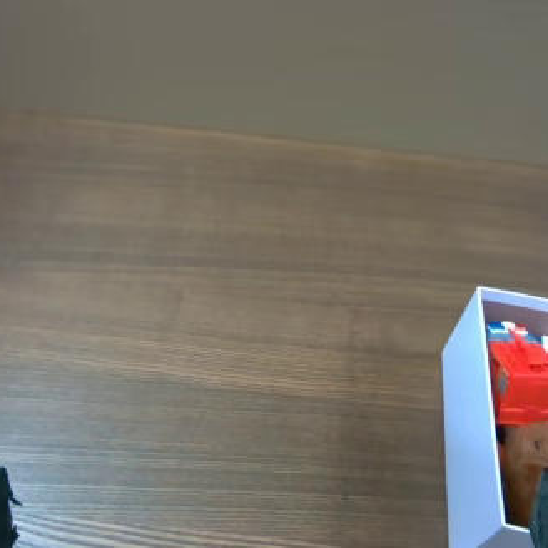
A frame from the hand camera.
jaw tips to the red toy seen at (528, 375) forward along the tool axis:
0.245 metres
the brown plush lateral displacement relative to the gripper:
Right: 0.182 metres
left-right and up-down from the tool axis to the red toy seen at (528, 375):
Right: 0.177 metres and down: 0.139 metres
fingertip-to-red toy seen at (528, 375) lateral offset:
Right: 0.177 metres
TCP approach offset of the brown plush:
0.214 metres
